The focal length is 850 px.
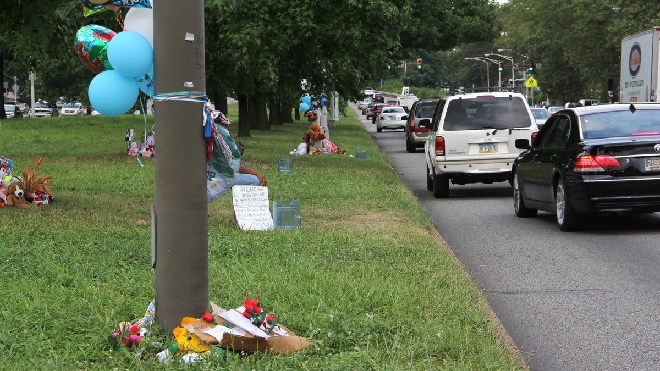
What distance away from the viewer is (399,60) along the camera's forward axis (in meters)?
49.9

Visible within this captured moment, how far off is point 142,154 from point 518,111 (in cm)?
920

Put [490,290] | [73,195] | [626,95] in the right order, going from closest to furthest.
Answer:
[490,290] → [73,195] → [626,95]

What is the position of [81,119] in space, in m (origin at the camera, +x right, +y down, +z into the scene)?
(-11.72, -3.11, 40.12)

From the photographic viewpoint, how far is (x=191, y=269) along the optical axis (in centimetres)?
484

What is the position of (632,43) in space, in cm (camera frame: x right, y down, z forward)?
(1026, -481, 2889)

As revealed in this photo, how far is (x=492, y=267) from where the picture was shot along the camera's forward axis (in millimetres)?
8742

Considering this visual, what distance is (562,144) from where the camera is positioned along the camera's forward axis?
1147cm

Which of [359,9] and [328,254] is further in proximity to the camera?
[359,9]

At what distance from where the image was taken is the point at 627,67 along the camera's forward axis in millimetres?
29438

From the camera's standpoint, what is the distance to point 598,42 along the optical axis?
5988 cm

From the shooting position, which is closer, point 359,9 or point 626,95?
point 359,9

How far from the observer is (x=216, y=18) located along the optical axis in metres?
19.9

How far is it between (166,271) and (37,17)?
1066cm

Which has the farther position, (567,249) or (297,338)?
(567,249)

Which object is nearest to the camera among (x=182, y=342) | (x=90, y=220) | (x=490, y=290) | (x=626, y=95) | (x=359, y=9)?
(x=182, y=342)

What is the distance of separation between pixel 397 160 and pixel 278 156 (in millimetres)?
4991

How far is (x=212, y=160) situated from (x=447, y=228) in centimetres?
511

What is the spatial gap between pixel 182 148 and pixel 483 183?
13063 mm

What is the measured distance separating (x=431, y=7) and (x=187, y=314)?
1559 inches

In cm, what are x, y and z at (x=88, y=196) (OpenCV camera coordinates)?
(-347, 16, 1223)

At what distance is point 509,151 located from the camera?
15.4 meters

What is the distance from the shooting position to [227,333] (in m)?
4.69
